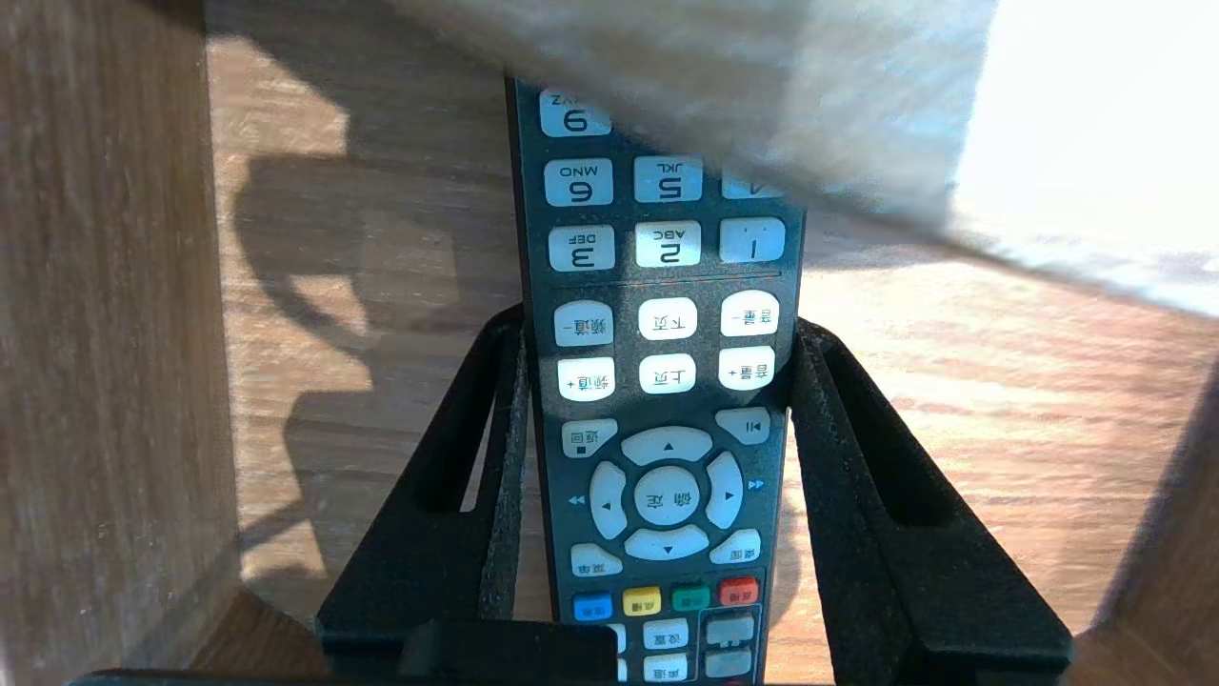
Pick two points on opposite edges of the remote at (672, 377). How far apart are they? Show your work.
Physical size ~ 5.0 cm
Opposite edges: (534, 388), (788, 368)
Size in pixels = sqrt((788 - 534)**2 + (388 - 368)**2) = 255 px
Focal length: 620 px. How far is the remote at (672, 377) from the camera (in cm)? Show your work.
Distance = focal length * physical size / size in pixels = 620 * 5.0 / 255 = 12.2 cm
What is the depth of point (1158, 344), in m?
0.157
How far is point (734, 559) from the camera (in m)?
0.134
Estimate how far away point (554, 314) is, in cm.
11.5
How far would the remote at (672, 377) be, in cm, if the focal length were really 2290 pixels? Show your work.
Distance = focal length * physical size / size in pixels = 2290 * 5.0 / 255 = 44.9 cm
